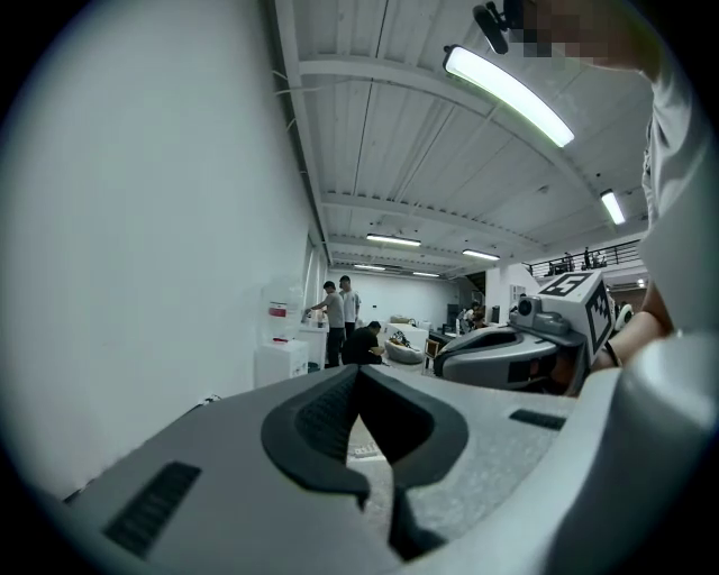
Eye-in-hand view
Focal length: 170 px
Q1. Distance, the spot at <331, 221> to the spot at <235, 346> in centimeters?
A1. 351

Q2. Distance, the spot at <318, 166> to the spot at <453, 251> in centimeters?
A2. 441

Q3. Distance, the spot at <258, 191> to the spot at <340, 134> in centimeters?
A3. 119

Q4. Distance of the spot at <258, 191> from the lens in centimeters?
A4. 110

